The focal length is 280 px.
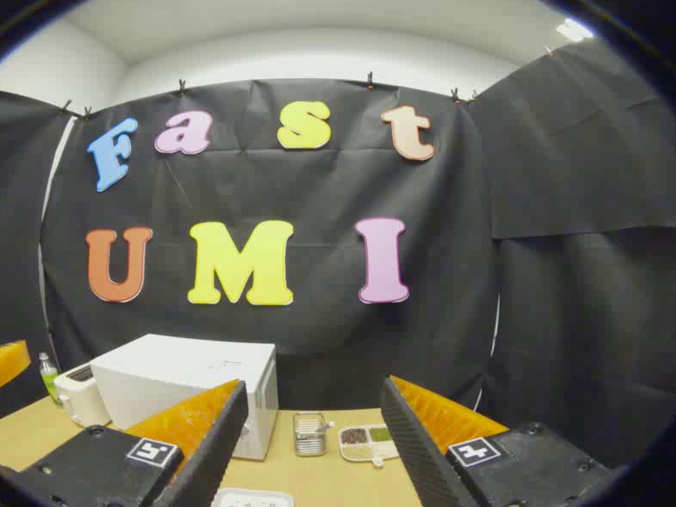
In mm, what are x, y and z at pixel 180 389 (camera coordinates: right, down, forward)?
(-298, 293, 401)

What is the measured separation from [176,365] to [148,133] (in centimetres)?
91.7

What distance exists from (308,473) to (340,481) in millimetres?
75

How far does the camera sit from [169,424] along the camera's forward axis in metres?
0.075

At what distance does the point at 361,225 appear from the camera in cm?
85.7

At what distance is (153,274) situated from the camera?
0.739 meters

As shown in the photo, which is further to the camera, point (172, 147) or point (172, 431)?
point (172, 147)

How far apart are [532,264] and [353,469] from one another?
2.640 ft

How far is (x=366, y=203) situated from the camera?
86.5 centimetres

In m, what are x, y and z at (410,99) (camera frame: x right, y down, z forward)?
(0.298, -0.679, 0.885)

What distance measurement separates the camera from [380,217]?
2.828 ft

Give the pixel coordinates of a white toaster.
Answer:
(78, 395)

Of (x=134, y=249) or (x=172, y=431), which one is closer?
(x=172, y=431)

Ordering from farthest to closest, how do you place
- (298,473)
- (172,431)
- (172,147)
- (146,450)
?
(172,147) → (298,473) → (172,431) → (146,450)

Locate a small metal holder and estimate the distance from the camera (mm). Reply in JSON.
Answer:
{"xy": [310, 434], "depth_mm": 516}

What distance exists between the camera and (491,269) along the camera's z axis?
867mm

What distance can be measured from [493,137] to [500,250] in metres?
0.465

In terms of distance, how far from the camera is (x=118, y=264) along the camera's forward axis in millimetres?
684

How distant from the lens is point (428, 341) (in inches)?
33.57
